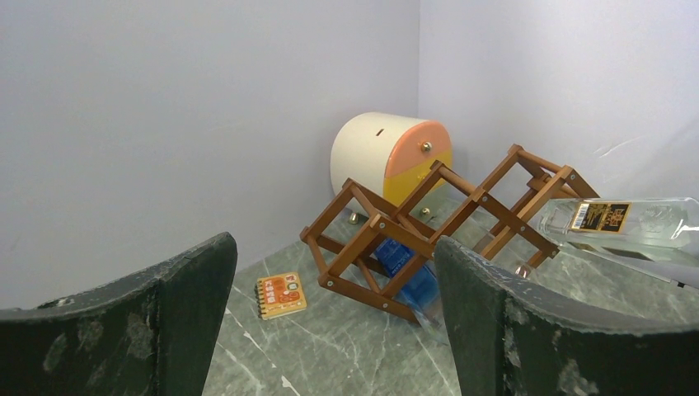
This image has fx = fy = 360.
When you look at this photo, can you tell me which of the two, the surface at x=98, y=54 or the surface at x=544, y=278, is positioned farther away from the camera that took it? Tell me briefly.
The surface at x=544, y=278 sits farther back.
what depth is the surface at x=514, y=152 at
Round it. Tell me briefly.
Estimated at 24 inches.
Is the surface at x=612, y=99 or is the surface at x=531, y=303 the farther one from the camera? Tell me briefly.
I'd go with the surface at x=612, y=99.
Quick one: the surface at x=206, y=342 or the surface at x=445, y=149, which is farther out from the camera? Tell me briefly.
The surface at x=445, y=149 sits farther back.
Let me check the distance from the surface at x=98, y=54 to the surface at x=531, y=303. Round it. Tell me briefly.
I'd say 24 inches.
